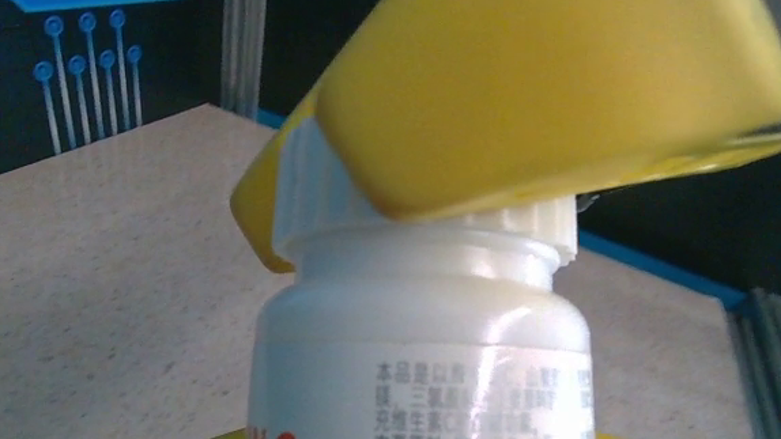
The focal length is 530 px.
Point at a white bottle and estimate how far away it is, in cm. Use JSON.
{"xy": [419, 436], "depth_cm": 5.4}
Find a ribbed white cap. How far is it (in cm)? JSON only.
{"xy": [319, 199], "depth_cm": 6.4}
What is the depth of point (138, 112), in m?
0.626
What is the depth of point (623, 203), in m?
0.647
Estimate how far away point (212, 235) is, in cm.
49.1
